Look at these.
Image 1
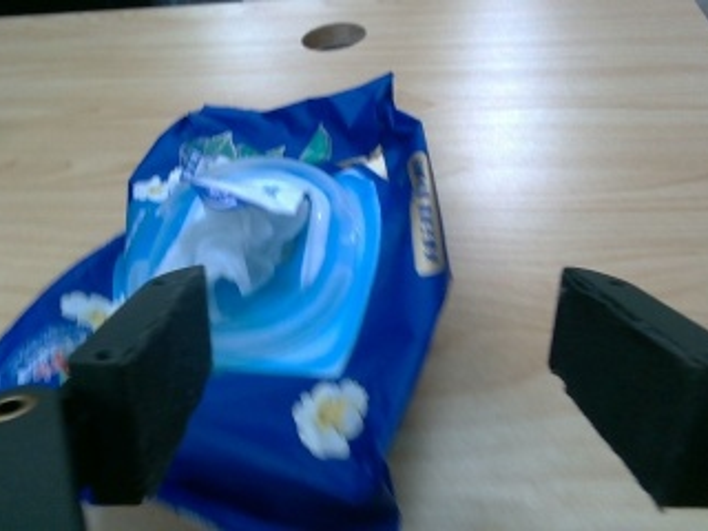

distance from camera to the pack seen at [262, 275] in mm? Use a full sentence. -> From the look of it, the pack seen at [262, 275] is 159 mm from the camera.
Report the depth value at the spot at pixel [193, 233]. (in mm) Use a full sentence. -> The z-distance from the camera to the spot at pixel [193, 233] is 166 mm.
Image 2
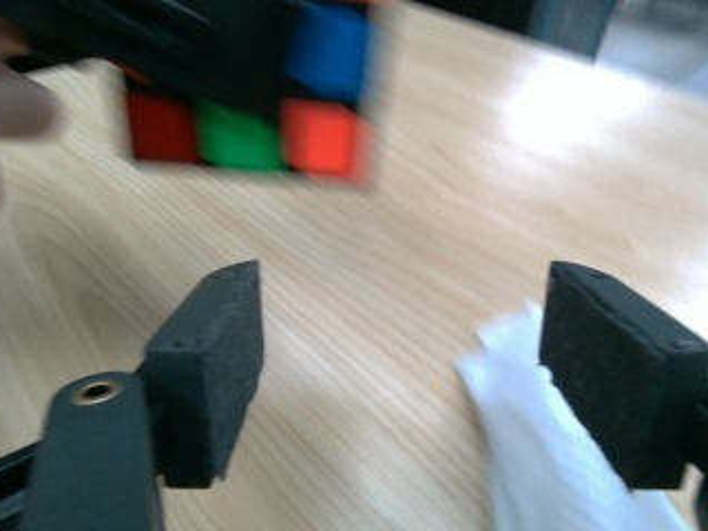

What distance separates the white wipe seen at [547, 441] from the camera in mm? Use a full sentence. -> The white wipe seen at [547, 441] lies at roughly 172 mm from the camera.
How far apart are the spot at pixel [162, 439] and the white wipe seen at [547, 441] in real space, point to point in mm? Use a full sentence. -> The spot at pixel [162, 439] and the white wipe seen at [547, 441] sit about 147 mm from each other.
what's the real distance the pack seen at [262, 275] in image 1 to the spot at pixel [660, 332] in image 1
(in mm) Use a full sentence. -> In the real scene, the pack seen at [262, 275] in image 1 and the spot at pixel [660, 332] in image 1 are separated by 116 mm, point to point.
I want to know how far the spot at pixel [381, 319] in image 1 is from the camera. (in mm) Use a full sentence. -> Along the camera's viewing axis, the spot at pixel [381, 319] in image 1 is 138 mm out.
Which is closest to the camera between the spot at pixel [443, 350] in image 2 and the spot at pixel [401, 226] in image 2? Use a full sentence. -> Out of the spot at pixel [443, 350] in image 2 and the spot at pixel [401, 226] in image 2, closest to the camera is the spot at pixel [443, 350] in image 2.
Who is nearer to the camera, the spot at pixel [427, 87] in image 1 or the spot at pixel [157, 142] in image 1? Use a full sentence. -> Of the spot at pixel [427, 87] in image 1 and the spot at pixel [157, 142] in image 1, nearest the camera position is the spot at pixel [157, 142] in image 1.
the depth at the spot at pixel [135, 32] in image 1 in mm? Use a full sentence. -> Looking through the camera, the spot at pixel [135, 32] in image 1 is about 424 mm away.
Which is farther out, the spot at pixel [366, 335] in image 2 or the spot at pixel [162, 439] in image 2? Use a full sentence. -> From the camera's viewpoint, the farther of the spot at pixel [366, 335] in image 2 and the spot at pixel [162, 439] in image 2 is the spot at pixel [366, 335] in image 2.
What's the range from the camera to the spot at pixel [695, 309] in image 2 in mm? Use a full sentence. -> The range from the camera to the spot at pixel [695, 309] in image 2 is 222 mm.
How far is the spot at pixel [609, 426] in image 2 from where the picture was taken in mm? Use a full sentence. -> The z-distance from the camera to the spot at pixel [609, 426] in image 2 is 79 mm.
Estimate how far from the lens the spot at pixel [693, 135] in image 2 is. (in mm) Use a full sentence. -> From the lens, the spot at pixel [693, 135] in image 2 is about 351 mm away.
